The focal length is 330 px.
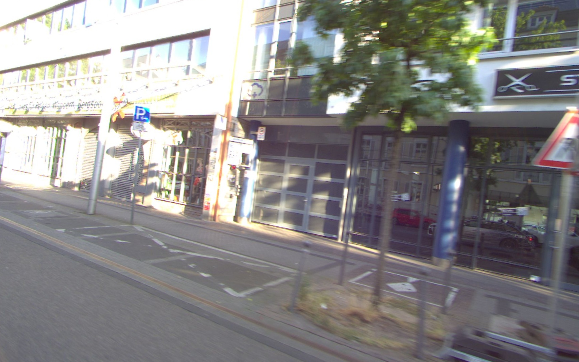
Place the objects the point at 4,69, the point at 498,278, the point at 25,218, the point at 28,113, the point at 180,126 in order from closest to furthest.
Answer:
the point at 498,278, the point at 25,218, the point at 180,126, the point at 28,113, the point at 4,69

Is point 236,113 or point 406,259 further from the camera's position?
point 236,113

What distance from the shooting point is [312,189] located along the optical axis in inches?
448

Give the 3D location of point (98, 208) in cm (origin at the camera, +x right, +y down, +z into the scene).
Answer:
(-670, 96, 1200)

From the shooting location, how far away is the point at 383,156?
9.89m

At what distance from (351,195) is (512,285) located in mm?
4741

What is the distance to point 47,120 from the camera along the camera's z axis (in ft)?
66.6

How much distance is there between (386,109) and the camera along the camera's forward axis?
384 centimetres

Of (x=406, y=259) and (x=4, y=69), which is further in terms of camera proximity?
(x=4, y=69)

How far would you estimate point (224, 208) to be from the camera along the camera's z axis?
11770 mm

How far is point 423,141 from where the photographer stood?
935 cm

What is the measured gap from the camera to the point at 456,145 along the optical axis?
8.22 metres

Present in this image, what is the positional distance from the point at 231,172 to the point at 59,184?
1254cm

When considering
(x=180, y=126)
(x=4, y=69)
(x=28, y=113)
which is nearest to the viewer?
(x=180, y=126)

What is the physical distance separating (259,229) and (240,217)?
1178mm

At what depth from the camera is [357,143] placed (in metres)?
10.4

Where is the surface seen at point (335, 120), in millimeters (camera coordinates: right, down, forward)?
(1387, -1764, 10108)

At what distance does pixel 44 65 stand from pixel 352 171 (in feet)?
65.2

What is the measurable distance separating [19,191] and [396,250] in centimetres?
1502

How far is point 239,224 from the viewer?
11.8 m

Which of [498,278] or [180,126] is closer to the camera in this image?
[498,278]

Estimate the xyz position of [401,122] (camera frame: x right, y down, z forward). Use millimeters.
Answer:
(1479, -736, 4368)

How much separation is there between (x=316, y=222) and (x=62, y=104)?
1525cm
